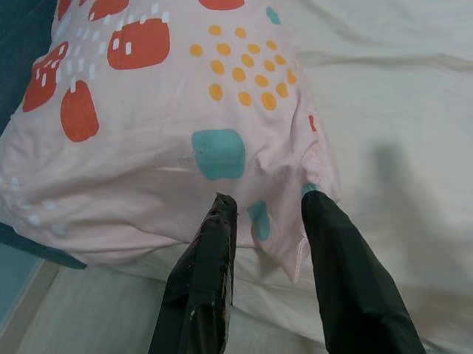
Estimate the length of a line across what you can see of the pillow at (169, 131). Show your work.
Real span: about 32.9 cm
Edge pixels: (11, 118), (328, 144)
Span in pixels = sqrt((328 - 11)^2 + (144 - 118)^2) = 318 px
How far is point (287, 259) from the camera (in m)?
0.283
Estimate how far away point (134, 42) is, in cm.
29.5
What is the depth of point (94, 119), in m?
0.281
